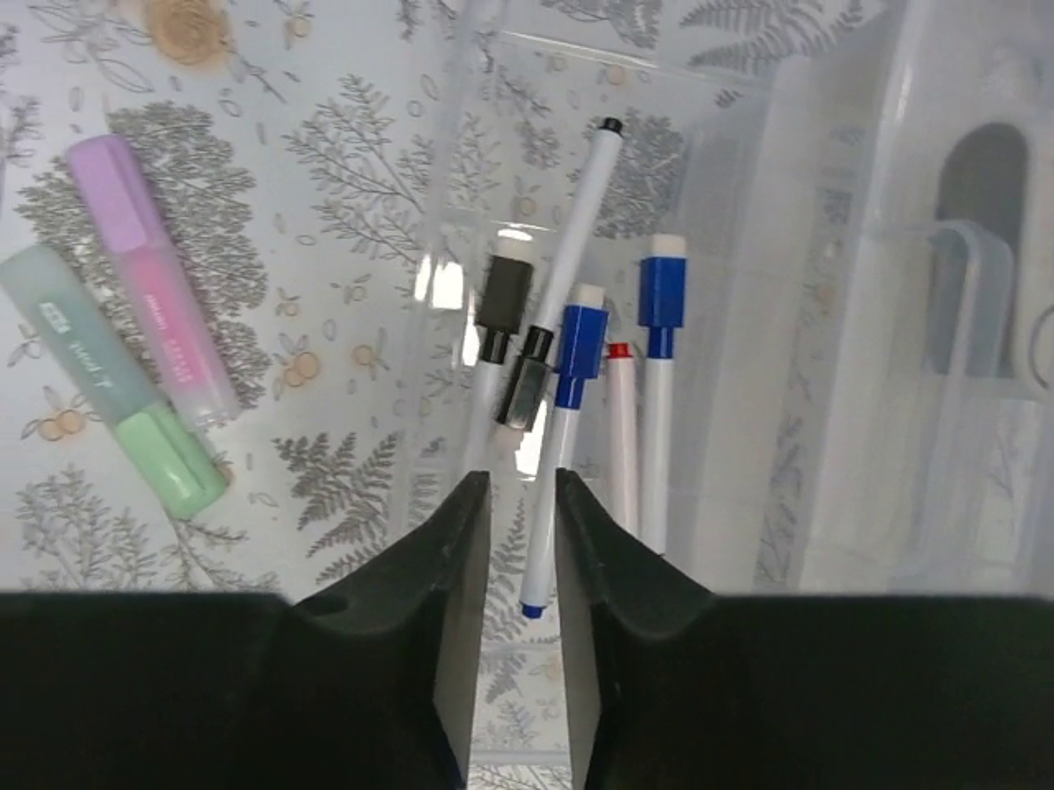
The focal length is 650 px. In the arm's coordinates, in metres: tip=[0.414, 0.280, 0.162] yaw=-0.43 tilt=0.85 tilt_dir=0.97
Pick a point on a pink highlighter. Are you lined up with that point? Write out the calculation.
Pink highlighter: pixel (104, 165)
Where the gripper would land if lowered vertically: (464, 431)
Offset right in the picture ≈ -0.137 m
Offset up in the picture ≈ 0.103 m
Picture right, in the arm's axes = (cos(yaw), sin(yaw)) = (cos(-0.43), sin(-0.43)) = (0.909, -0.417)
Picture up, in the arm's axes = (-sin(yaw), cos(yaw)) = (0.417, 0.909)
Move = offset right * picture right + offset up * picture up = -0.137 * (0.909, -0.417) + 0.103 * (0.417, 0.909) = (-0.082, 0.151) m
New position = tip + move = (0.414, 0.280) + (-0.082, 0.151) = (0.332, 0.431) m
Distance to move = sqrt((-0.082)^2 + 0.151^2) = 0.172 m
Lined up (within 0.02 m)? 0.172 >= 0.02, so no
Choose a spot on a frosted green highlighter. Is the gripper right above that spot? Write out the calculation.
Frosted green highlighter: pixel (38, 280)
Where the gripper would land if lowered vertically: (464, 431)
Offset right in the picture ≈ -0.167 m
Offset up in the picture ≈ 0.061 m
Picture right, in the arm's axes = (cos(yaw), sin(yaw)) = (cos(-0.43), sin(-0.43)) = (0.909, -0.417)
Picture up, in the arm's axes = (-sin(yaw), cos(yaw)) = (0.417, 0.909)
Move = offset right * picture right + offset up * picture up = -0.167 * (0.909, -0.417) + 0.061 * (0.417, 0.909) = (-0.126, 0.125) m
New position = tip + move = (0.414, 0.280) + (-0.126, 0.125) = (0.288, 0.405) m
Distance to move = sqrt((-0.126)^2 + 0.125^2) = 0.177 m
Lined up (within 0.02 m)? 0.177 >= 0.02, so no
